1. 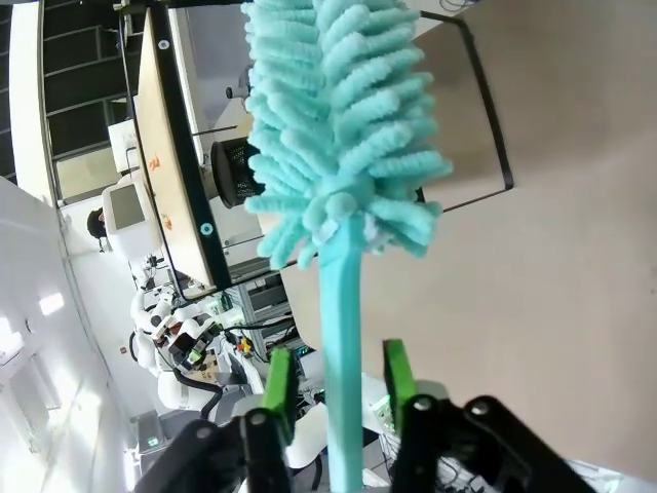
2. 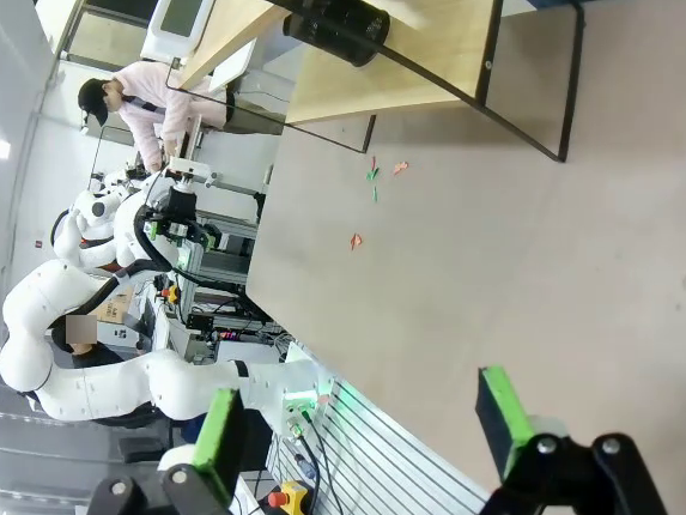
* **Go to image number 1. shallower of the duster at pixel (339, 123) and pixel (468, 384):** the duster at pixel (339, 123)
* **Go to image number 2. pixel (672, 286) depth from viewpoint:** 33 centimeters
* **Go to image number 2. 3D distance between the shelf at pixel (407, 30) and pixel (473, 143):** 21 centimeters
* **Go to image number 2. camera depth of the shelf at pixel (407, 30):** 48 centimeters
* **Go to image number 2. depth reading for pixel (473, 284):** 59 centimeters
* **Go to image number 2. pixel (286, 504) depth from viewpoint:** 95 centimeters
